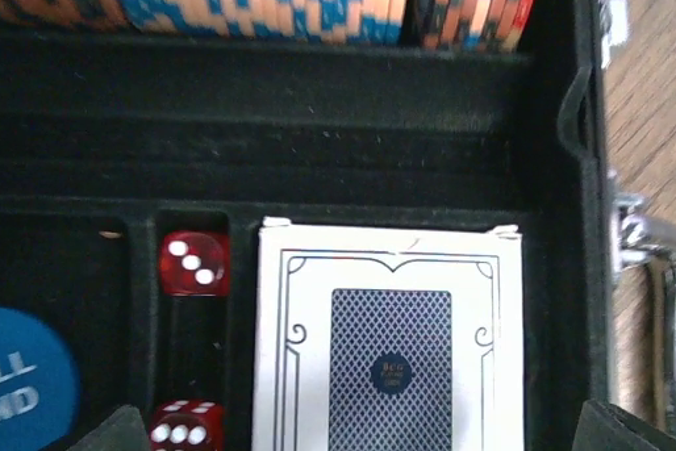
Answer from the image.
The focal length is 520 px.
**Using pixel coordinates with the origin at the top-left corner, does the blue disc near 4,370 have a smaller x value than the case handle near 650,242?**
Yes.

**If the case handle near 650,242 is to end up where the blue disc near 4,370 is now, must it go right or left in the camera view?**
Left.

